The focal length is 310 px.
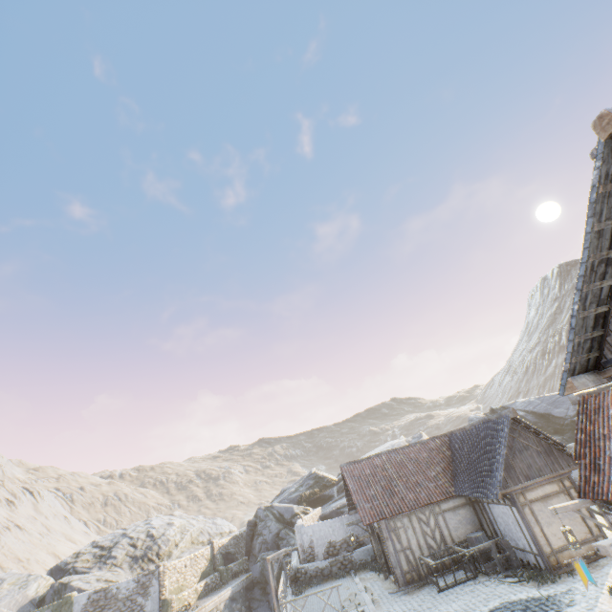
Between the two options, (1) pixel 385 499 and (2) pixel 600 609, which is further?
(1) pixel 385 499

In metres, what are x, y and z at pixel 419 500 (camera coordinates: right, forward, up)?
(6.28, 16.97, -10.79)

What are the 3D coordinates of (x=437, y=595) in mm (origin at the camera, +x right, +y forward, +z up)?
(5807, 13516, -12776)

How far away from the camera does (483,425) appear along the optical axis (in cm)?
1675

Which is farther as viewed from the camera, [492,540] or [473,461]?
[473,461]

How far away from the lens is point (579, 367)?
5.66 meters

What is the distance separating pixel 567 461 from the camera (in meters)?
14.3

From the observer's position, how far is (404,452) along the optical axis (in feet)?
66.7

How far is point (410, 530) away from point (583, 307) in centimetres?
1626

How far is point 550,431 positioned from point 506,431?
63.2 feet

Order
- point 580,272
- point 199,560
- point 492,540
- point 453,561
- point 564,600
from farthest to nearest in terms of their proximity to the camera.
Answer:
point 199,560, point 453,561, point 492,540, point 564,600, point 580,272

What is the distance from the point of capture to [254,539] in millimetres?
30188

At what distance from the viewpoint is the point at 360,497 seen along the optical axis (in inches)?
701

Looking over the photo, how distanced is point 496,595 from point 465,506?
4873 mm

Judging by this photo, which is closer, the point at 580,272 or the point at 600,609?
the point at 580,272

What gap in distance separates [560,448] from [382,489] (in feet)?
30.6

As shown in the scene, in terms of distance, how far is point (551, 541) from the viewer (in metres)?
12.8

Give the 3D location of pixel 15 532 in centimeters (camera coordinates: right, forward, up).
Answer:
(-4766, 5025, -3714)

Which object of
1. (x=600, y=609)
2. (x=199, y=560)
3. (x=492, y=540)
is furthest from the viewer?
(x=199, y=560)

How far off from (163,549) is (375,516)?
83.8 ft

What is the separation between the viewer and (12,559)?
142 feet

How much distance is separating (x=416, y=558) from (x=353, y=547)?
6.76m

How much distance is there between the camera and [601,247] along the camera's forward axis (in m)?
4.88
